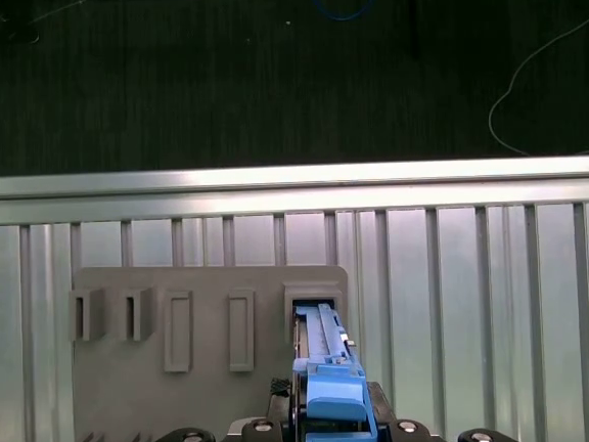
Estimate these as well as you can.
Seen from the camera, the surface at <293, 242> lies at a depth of 31.5 cm.
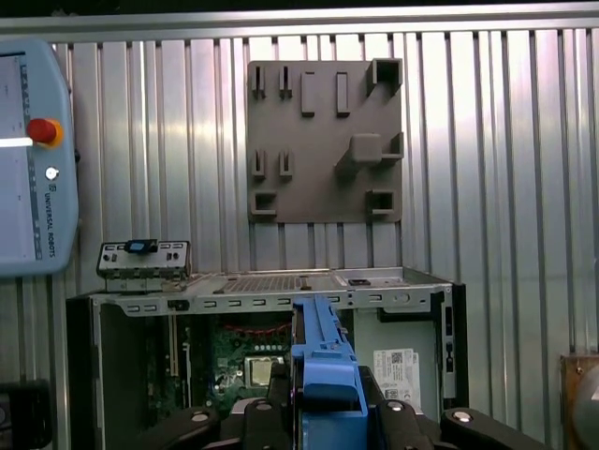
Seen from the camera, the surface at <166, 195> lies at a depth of 50.0 cm.
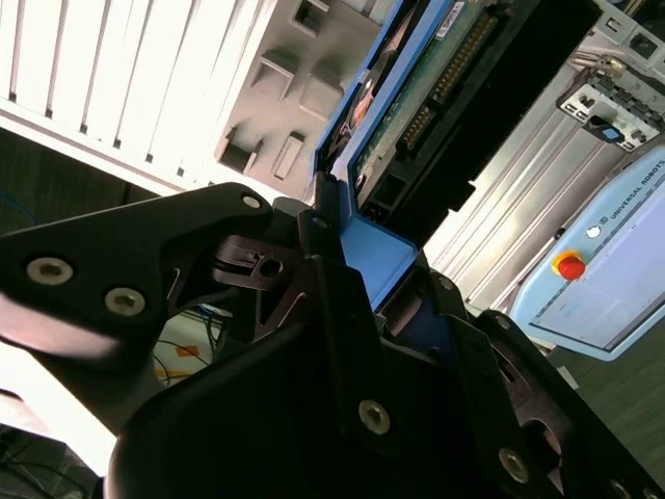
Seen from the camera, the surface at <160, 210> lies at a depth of 9.2 cm.
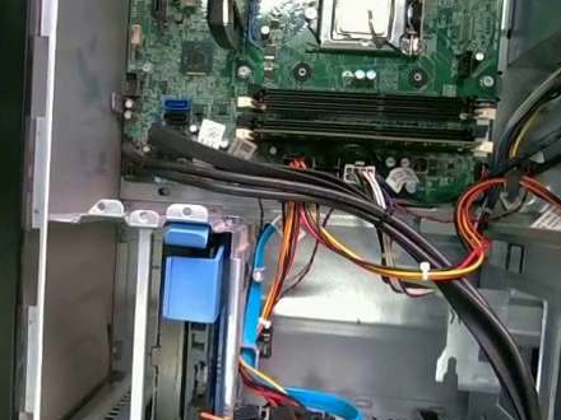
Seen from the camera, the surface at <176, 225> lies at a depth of 20.2 cm.
